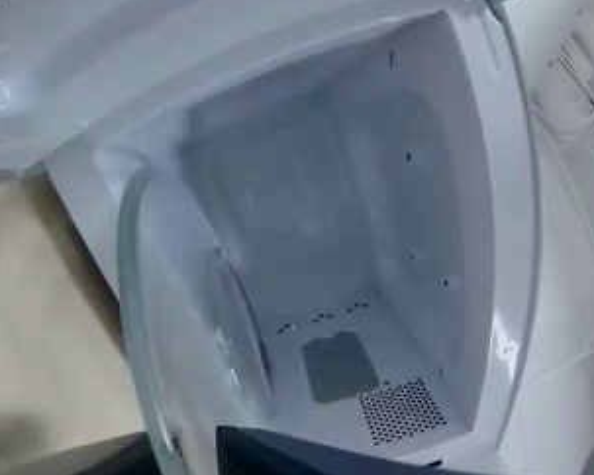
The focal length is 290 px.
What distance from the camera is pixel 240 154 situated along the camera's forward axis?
0.372 meters

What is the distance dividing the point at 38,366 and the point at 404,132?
29.8 centimetres

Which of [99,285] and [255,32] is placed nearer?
[255,32]

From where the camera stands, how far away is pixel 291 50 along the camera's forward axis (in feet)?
0.399

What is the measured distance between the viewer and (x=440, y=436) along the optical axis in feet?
0.715

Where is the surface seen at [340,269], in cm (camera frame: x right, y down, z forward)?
(6.1, 4.4, 43.0)

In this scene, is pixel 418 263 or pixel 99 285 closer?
pixel 99 285

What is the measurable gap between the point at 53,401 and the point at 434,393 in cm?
30.1

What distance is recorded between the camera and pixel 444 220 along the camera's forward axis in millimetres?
253

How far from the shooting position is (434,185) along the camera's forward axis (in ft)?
0.812

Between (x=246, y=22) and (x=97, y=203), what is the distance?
0.101m

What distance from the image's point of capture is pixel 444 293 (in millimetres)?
275

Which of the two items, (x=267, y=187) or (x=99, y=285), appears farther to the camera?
(x=267, y=187)

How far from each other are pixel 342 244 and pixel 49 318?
36.3 cm

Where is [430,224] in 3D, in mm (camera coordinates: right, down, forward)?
(119, -13, 276)

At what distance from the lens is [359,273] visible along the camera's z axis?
432 mm

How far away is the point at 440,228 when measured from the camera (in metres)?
0.263

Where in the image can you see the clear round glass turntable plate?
(181, 287)
